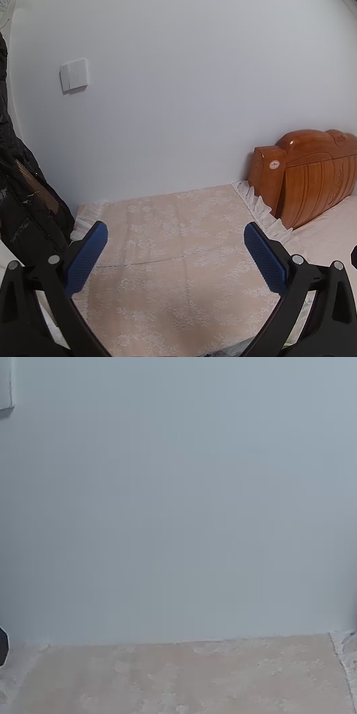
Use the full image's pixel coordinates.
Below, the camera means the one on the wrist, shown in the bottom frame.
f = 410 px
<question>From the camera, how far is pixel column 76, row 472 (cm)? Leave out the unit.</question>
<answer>64.8</answer>
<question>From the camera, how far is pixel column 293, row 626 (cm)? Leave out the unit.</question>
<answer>71.5</answer>
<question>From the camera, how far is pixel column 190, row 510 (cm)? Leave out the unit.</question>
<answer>65.6</answer>
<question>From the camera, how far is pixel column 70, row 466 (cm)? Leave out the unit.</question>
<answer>64.6</answer>
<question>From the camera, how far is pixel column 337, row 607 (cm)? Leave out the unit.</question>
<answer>69.2</answer>
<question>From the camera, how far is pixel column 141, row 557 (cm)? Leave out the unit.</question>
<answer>69.3</answer>
